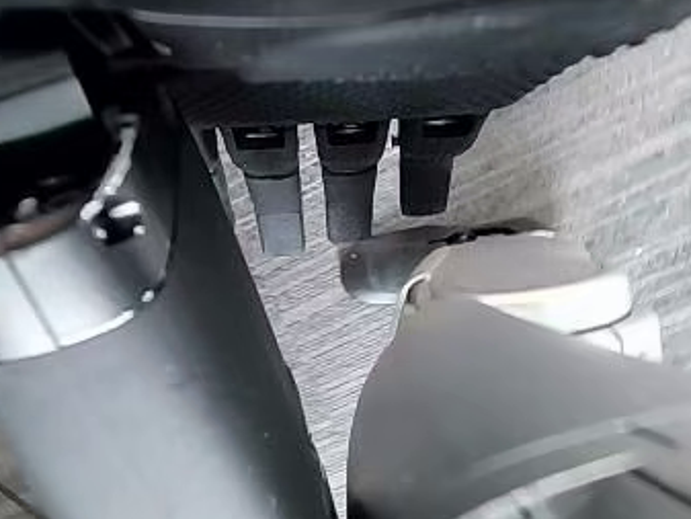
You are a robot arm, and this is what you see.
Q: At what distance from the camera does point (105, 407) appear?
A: 6.3 cm
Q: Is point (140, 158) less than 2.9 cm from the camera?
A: No
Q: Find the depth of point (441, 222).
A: 57.2 cm
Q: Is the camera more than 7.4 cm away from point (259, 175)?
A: Yes
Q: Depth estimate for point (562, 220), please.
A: 56.3 cm
